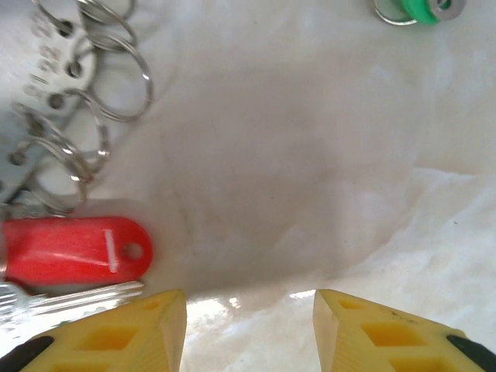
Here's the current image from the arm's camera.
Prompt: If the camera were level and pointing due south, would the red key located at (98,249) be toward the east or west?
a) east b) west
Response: a

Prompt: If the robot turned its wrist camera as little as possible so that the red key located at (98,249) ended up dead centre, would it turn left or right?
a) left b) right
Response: a

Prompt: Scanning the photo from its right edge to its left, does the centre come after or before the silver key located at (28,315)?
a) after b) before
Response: b

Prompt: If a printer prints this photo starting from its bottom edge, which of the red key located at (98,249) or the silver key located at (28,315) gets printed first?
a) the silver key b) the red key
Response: a

